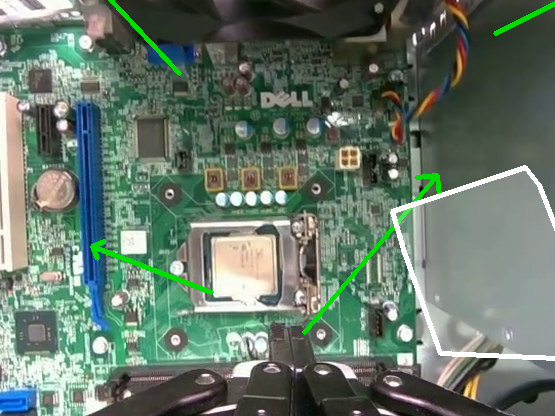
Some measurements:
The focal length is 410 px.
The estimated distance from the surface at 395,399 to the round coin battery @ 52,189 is 18 cm.
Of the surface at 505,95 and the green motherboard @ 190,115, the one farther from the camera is the green motherboard @ 190,115.
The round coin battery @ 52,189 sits 20 cm from the camera.
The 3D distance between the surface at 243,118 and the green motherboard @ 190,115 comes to 3 cm.
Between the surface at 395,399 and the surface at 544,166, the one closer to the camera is the surface at 395,399.
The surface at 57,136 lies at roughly 20 cm from the camera.
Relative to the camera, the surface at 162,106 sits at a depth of 21 cm.
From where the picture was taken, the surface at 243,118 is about 21 cm away.
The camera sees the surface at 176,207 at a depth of 21 cm.
